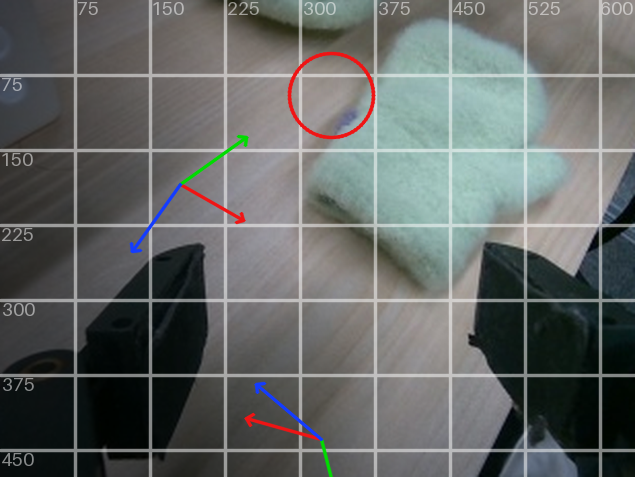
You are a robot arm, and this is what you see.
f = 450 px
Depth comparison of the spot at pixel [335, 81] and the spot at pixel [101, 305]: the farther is the spot at pixel [335, 81].
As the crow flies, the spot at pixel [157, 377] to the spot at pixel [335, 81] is 0.154 m.
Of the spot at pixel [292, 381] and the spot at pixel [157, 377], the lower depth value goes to the spot at pixel [157, 377].
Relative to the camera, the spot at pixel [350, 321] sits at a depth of 0.138 m.
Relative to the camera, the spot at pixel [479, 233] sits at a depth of 0.150 m.
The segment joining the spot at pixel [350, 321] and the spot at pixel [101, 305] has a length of 0.072 m.
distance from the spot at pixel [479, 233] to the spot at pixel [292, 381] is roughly 0.078 m
